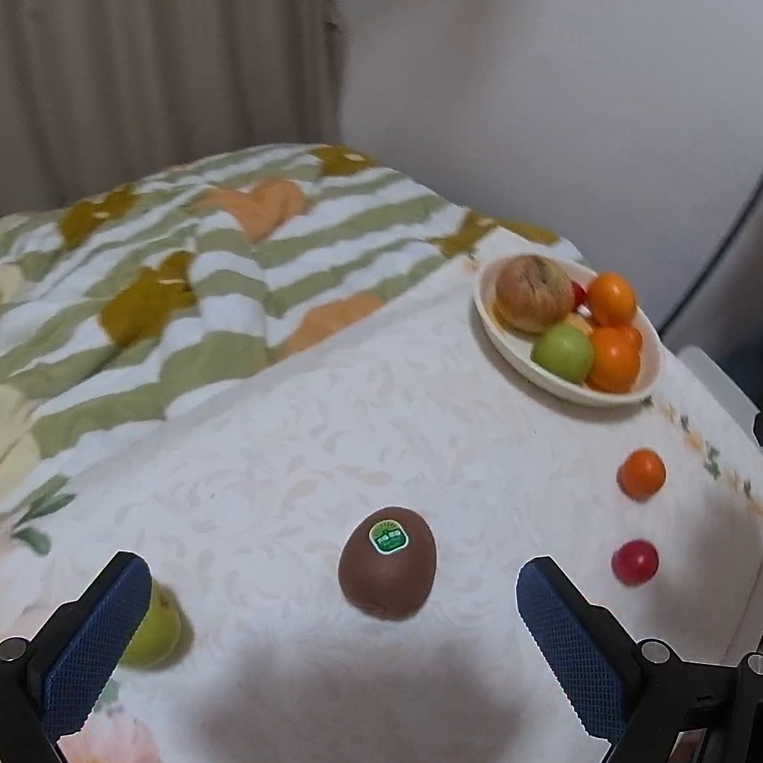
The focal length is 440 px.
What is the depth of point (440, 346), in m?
0.358
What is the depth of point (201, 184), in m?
0.863
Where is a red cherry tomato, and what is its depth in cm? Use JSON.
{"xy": [635, 561], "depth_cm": 22.9}
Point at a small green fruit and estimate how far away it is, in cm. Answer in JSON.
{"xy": [160, 630], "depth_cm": 19.3}
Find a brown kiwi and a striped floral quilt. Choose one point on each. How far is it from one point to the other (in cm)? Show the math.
Brown kiwi: at (387, 563), depth ≈ 21.3 cm
Striped floral quilt: at (57, 298), depth ≈ 64.8 cm
Gap across the image ≈ 61.9 cm
Depth gap = 64.8 − 21.3 = 43.5 cm
Total distance = √(gap across the image² + depth gap²) = √(61.9² + 43.5²) = 75.7 cm
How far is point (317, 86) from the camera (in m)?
1.059
